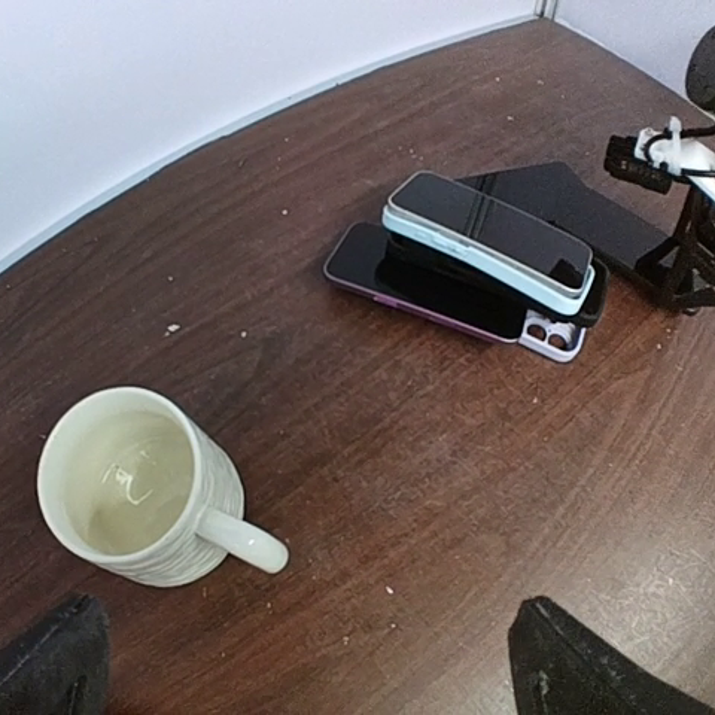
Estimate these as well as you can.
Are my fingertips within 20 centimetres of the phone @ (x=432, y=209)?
No

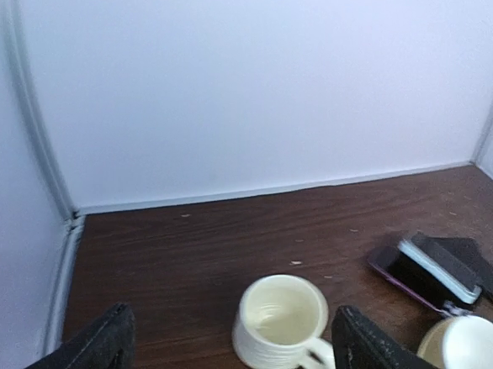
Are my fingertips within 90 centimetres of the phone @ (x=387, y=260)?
Yes

